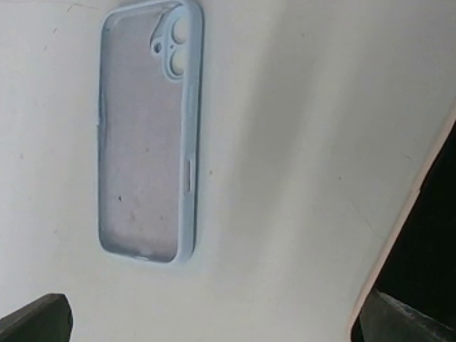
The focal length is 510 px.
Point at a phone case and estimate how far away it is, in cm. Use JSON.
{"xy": [151, 39], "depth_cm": 30.5}
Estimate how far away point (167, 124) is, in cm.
30.3
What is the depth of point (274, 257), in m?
0.270
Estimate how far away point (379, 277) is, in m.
0.227
